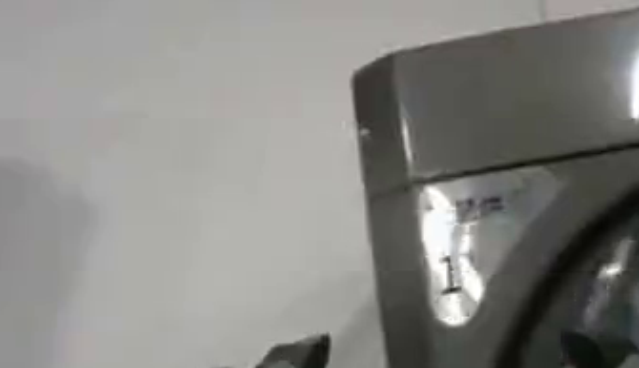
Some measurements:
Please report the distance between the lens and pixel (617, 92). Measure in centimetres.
53.7 cm from the camera.
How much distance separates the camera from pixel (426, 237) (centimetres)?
It's about 53.8 cm away.
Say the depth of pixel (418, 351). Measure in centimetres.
52.2 cm, roughly.
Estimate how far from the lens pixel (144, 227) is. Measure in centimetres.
Roughly 144.2 cm.
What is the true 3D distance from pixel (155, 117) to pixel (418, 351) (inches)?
Roughly 44.9 in.
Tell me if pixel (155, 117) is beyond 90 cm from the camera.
Yes.
